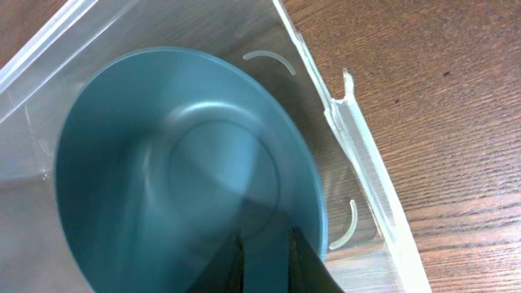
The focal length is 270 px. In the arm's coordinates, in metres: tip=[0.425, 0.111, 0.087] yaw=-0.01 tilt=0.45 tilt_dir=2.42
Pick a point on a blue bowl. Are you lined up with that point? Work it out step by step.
Blue bowl: pixel (187, 168)
Going straight down, the gripper lands at: (306, 177)
Error right in the image ≈ -0.085 m
Error up in the image ≈ 0.003 m
Image right, in the arm's axes = (cos(yaw), sin(yaw)) = (cos(-0.01), sin(-0.01)) = (1.000, -0.010)
Image up, in the arm's axes = (-sin(yaw), cos(yaw)) = (0.010, 1.000)
Move = error right × image right + error up × image up = -0.085 × (1.000, -0.010) + 0.003 × (0.010, 1.000) = (-0.085, 0.004) m
Target = tip + move = (0.425, 0.111) + (-0.085, 0.004) = (0.340, 0.115) m
Length of the move = √((-0.085)² + 0.004²) = 0.085 m
Lined up (within 0.02 m)? 0.085 ≥ 0.02, so no
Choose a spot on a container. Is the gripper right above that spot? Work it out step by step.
Container: pixel (239, 29)
Going straight down, the gripper lands at: (306, 177)
Error right in the image ≈ -0.049 m
Error up in the image ≈ 0.103 m
Image right, in the arm's axes = (cos(yaw), sin(yaw)) = (cos(-0.01), sin(-0.01)) = (1.000, -0.010)
Image up, in the arm's axes = (-sin(yaw), cos(yaw)) = (0.010, 1.000)
Move = error right × image right + error up × image up = -0.049 × (1.000, -0.010) + 0.103 × (0.010, 1.000) = (-0.048, 0.103) m
Target = tip + move = (0.425, 0.111) + (-0.048, 0.103) = (0.377, 0.214) m
Length of the move = √((-0.048)² + 0.103²) = 0.114 m
Lined up (within 0.02 m)? 0.114 ≥ 0.02, so no
